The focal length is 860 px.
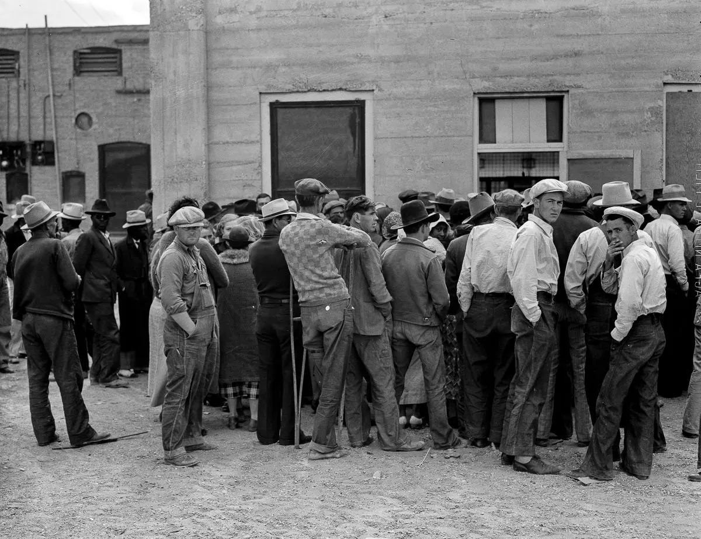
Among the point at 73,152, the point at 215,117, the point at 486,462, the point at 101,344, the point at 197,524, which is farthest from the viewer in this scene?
the point at 73,152

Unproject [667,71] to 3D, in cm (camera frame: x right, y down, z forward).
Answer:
(426, -266, 1159)

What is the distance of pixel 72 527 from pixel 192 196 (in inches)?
280

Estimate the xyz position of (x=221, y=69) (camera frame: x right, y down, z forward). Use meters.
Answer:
(-1.85, -2.85, 12.30)

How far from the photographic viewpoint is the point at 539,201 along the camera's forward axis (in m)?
6.66

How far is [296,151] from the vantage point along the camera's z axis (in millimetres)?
12242

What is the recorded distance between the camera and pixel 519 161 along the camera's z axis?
11938 millimetres

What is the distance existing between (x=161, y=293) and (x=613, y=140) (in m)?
7.26

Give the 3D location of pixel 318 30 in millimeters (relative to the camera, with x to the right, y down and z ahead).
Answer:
(-446, -3348, 12070)

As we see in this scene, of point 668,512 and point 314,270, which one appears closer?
point 668,512

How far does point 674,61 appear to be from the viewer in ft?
38.0

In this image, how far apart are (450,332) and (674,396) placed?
8.86 ft

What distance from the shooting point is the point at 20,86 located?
2983 cm

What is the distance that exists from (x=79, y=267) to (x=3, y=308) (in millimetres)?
1805

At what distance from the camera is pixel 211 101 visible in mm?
12336

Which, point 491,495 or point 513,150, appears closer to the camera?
point 491,495

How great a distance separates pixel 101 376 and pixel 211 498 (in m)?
4.61

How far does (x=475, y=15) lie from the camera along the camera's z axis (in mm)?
11805

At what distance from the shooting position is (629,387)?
6.21 meters

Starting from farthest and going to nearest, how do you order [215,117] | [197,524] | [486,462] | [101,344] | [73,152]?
[73,152] → [215,117] → [101,344] → [486,462] → [197,524]

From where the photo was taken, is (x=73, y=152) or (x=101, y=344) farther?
(x=73, y=152)

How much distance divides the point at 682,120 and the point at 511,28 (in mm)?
2631

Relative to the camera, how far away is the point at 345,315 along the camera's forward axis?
700 cm
